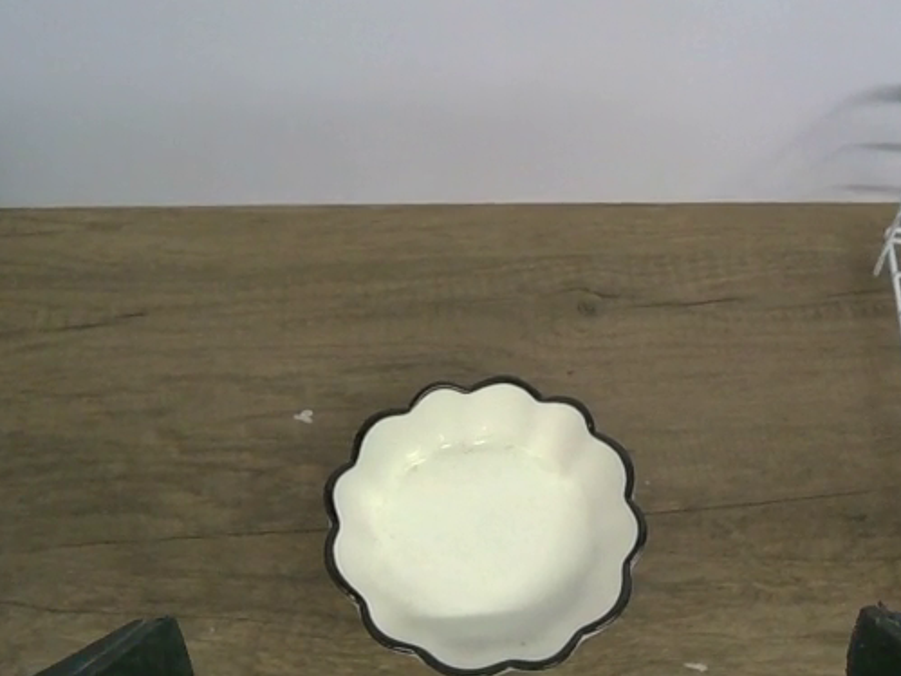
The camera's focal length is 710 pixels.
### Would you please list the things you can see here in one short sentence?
I can see a white scalloped dish with a dark rim, a wood-grain surface, a pale backdrop, part of a white wire item at the right edge, and dark gripper tips in the bottom corners.

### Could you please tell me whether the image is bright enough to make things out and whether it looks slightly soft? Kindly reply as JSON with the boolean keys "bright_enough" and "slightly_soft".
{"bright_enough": true, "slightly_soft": true}

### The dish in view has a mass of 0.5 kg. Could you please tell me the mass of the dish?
0.5 kg

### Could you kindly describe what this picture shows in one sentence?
A gripper's camera looks down at an empty white dish with a wavy, dark-edged rim resting on a brown wood-grain surface in front of a pale backdrop.

### how far sideways is the small white scallop-edged bowl at pixel [484, 548] from the tool tip
Reply in plain English.
0.6 inches left or so.

